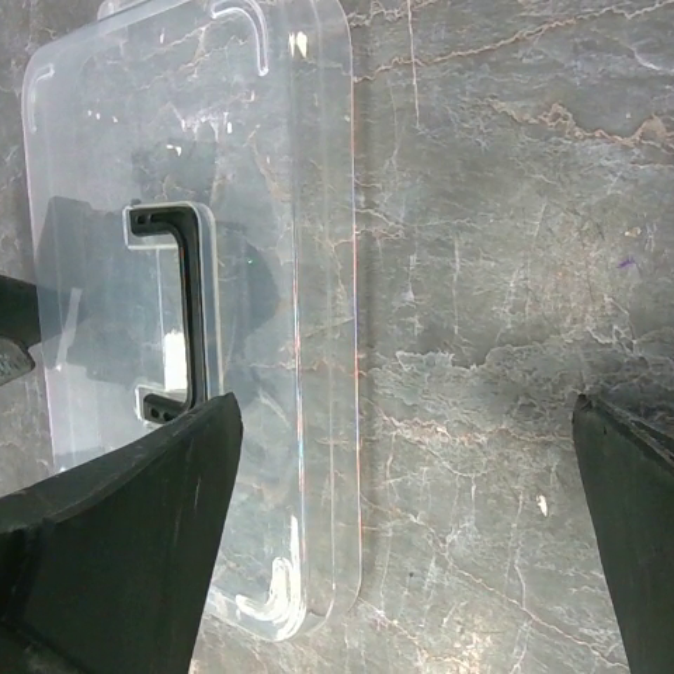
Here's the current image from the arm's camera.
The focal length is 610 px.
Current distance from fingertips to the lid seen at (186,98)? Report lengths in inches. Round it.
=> 6 inches
